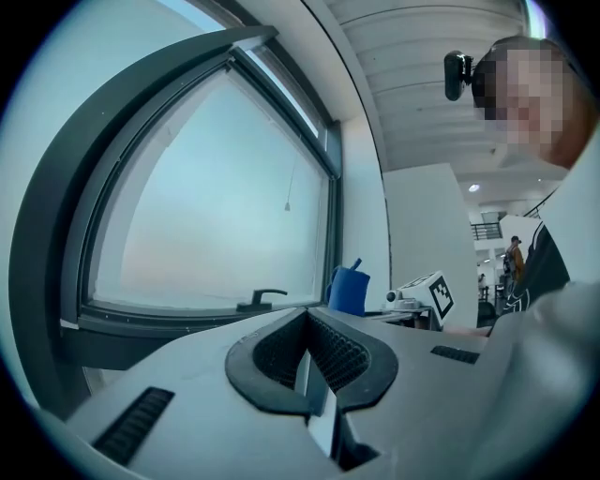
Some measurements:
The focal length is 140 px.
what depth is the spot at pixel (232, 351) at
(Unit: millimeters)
51 millimeters.

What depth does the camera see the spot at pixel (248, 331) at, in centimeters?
6.9 centimeters.

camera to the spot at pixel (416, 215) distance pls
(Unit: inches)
23.9 inches.

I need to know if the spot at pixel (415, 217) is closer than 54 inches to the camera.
Yes.

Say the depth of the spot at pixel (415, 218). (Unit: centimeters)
60.5 centimeters.

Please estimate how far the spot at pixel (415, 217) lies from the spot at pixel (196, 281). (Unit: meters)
0.915 meters.

